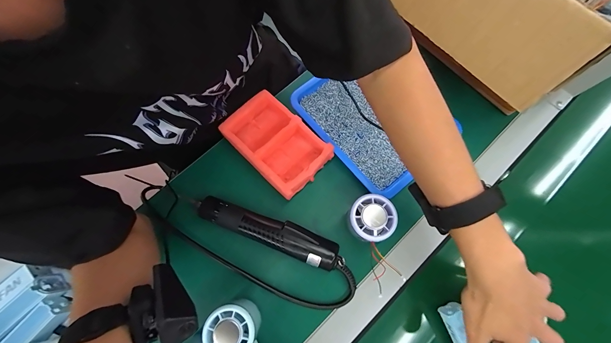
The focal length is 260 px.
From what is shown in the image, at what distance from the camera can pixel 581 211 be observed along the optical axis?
27.19 inches

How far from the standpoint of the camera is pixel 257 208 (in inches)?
15.30

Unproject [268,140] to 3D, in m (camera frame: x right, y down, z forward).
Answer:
(-0.053, -0.045, 0.381)

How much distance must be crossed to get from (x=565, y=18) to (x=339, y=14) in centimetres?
25.3

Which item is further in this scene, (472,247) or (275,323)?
(275,323)

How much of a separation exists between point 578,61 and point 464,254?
24.2 centimetres

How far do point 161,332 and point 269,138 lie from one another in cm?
26.0

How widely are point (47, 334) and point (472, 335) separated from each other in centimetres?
48.2

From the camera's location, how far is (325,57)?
0.242 m

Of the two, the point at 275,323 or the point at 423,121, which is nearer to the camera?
the point at 423,121

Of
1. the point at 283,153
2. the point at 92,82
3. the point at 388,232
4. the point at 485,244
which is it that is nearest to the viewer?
the point at 92,82

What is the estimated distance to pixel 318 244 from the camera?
0.335 metres

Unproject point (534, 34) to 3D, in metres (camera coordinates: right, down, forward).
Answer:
(0.257, -0.154, 0.295)

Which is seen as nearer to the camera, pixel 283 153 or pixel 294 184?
pixel 294 184

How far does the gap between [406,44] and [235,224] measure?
0.289m

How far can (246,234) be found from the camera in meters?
0.352

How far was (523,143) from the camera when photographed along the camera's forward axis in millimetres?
518

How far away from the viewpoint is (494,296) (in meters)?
0.247

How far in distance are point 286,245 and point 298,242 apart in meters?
0.017

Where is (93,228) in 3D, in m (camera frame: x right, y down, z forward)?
(-0.210, 0.056, 0.260)

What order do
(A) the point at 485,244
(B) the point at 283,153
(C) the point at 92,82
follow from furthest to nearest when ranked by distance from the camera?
(B) the point at 283,153
(A) the point at 485,244
(C) the point at 92,82

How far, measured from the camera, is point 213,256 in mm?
353

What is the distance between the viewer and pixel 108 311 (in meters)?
0.203
